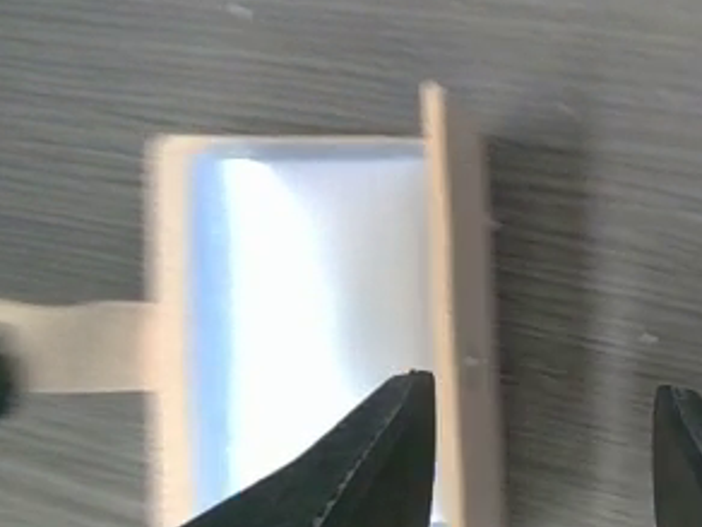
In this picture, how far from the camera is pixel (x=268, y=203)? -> 26 centimeters
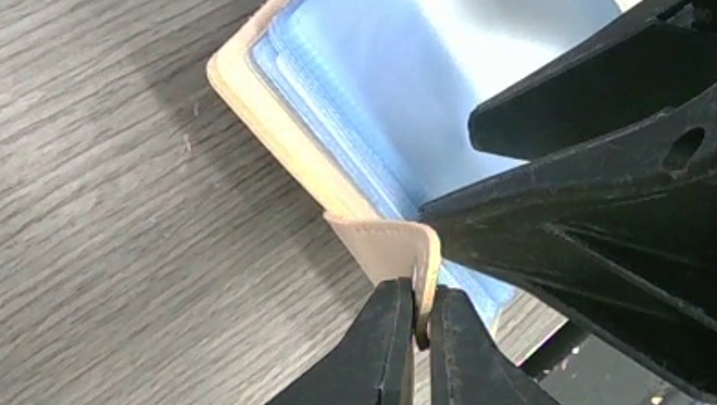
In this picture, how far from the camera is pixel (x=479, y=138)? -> 21 centimeters
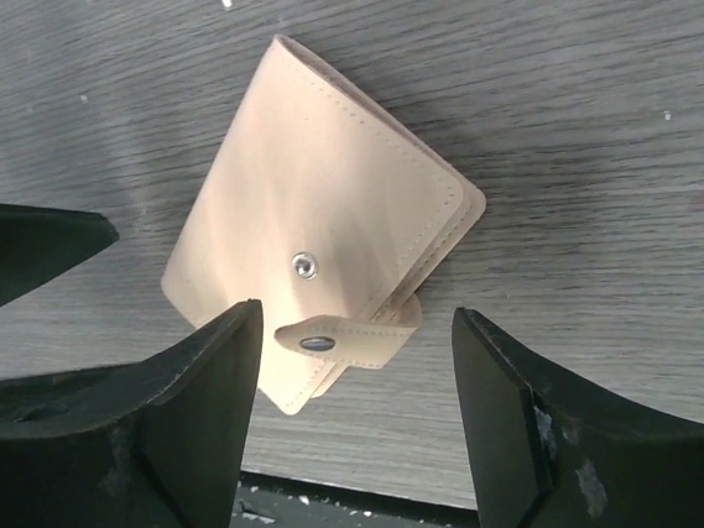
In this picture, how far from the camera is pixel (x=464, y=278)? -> 17 centimeters
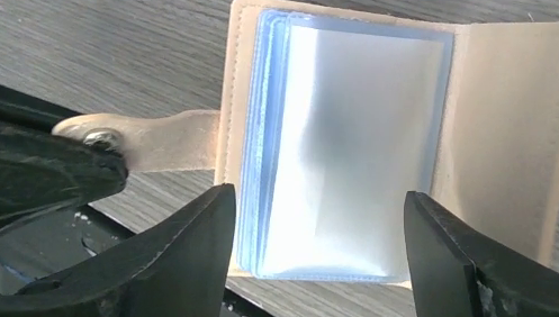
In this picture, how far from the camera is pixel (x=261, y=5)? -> 20 centimeters
